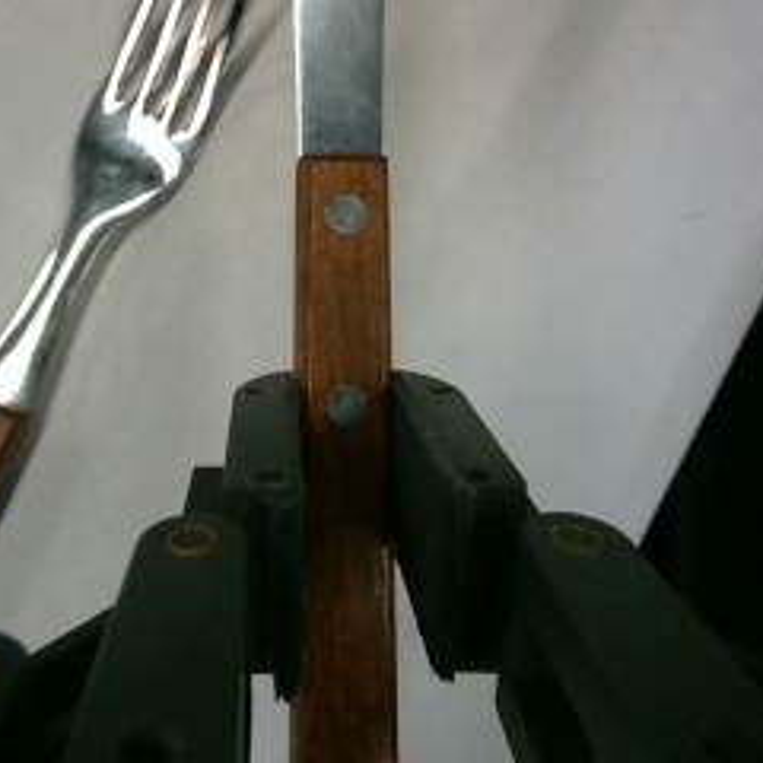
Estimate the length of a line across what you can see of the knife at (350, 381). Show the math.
Real span: about 1.2 cm
Edge pixels: (297, 381), (389, 381)
Span in the image = 389 - 297 = 92 px
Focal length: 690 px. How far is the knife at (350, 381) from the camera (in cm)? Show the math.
Depth = focal length * real span / span in the image = 690 * 1.2 / 92 = 9.0 cm
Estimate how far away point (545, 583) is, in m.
0.062
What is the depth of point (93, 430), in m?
0.141
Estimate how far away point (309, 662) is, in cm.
8.7
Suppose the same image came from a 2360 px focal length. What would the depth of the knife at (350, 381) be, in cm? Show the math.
Depth = focal length * real span / span in the image = 2360 * 1.2 / 92 = 30.8 cm
